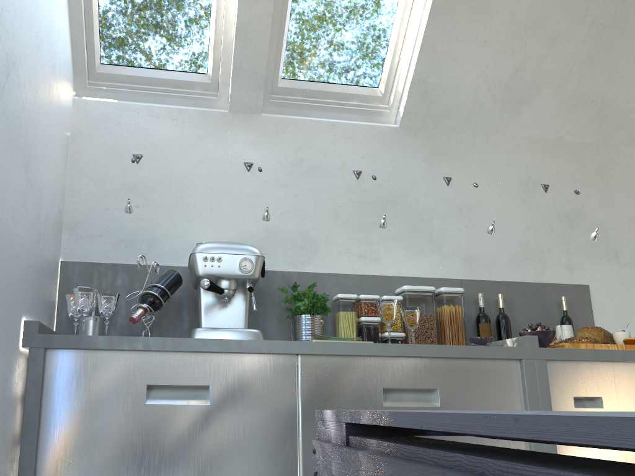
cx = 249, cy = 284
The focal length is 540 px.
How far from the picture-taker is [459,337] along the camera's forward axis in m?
2.72

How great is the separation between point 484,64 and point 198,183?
1.68m

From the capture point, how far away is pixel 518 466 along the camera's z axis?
12.5 inches

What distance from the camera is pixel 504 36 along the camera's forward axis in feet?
9.40

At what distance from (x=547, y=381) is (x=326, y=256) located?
116 centimetres

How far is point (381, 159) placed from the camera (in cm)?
303

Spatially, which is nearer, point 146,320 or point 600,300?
point 146,320

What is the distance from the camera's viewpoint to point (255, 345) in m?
2.12

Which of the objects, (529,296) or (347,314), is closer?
(347,314)

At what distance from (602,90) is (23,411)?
343 cm

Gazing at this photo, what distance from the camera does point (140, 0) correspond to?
2767 mm

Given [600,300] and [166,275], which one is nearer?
[166,275]

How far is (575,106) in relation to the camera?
10.3ft

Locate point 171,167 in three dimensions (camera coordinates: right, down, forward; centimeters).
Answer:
(-41, -61, 283)

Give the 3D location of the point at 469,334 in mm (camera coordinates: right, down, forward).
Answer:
(1152, 265, 2866)

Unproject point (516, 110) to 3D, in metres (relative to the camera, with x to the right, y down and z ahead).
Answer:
(1.53, -0.99, 3.10)

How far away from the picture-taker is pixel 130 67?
2.93m

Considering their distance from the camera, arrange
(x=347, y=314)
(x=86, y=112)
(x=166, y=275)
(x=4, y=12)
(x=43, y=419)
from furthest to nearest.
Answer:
(x=86, y=112) > (x=347, y=314) > (x=166, y=275) > (x=43, y=419) > (x=4, y=12)

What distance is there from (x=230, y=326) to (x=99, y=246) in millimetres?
787

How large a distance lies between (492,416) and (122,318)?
2404mm

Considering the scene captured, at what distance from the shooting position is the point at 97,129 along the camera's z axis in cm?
282

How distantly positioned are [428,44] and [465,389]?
181 centimetres

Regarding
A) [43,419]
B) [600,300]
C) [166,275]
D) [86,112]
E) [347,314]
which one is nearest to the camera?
[43,419]
